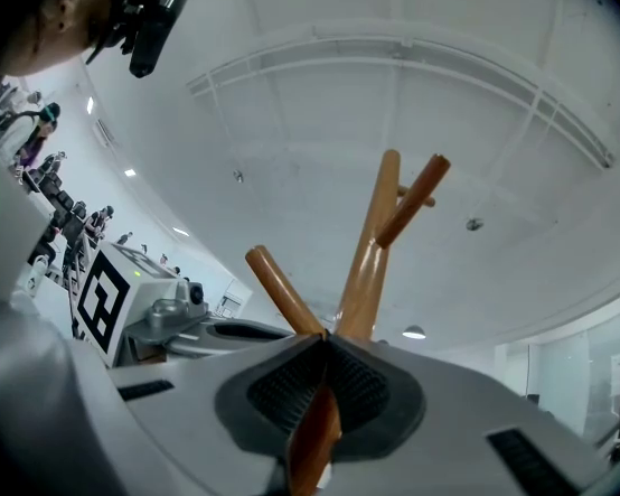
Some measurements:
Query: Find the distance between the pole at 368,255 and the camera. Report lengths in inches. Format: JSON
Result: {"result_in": 5.3}
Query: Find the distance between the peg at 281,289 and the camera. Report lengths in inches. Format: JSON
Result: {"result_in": 4.4}
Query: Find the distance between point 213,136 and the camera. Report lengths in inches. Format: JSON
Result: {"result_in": 92.4}
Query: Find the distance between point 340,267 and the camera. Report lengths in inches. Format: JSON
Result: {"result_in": 165.3}
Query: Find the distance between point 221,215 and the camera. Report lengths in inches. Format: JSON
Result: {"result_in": 128.5}
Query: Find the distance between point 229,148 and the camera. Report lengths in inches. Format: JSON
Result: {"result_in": 103.8}
